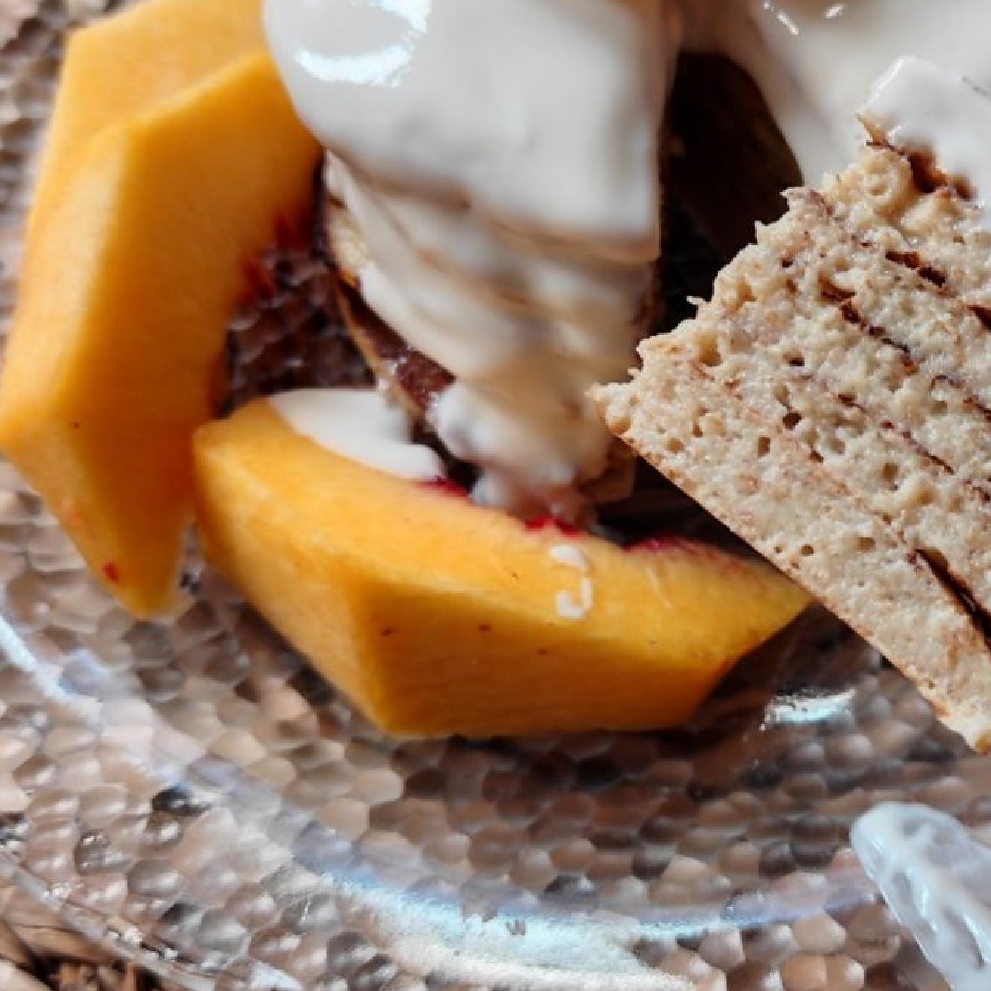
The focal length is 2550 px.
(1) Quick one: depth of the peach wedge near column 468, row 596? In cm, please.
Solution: 25.4 centimetres.
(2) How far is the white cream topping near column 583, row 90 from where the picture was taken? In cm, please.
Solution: 25.6 centimetres.
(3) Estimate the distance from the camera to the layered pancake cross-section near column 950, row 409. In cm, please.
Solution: 23.5 centimetres.
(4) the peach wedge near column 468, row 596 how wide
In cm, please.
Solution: 2.3 centimetres.
